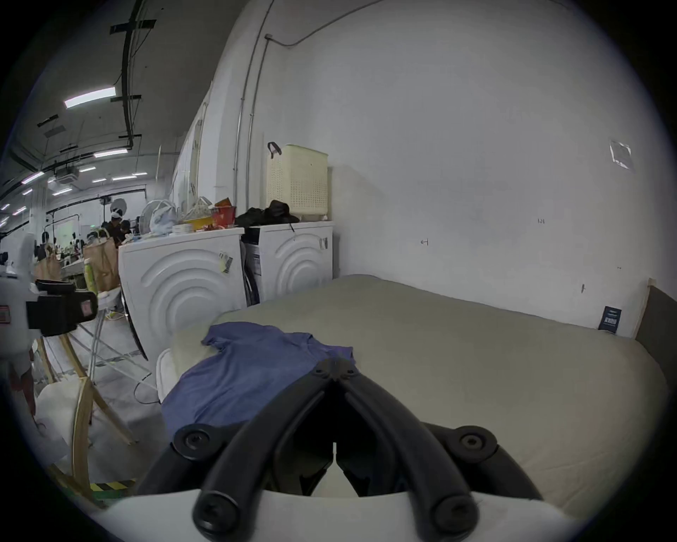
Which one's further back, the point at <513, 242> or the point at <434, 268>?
point at <434, 268>
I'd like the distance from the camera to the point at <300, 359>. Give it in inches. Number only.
19.6
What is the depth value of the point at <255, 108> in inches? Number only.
55.0
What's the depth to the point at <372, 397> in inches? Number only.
2.7
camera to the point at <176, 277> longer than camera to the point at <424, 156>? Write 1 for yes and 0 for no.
0
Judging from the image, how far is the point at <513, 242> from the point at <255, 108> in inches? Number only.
90.2
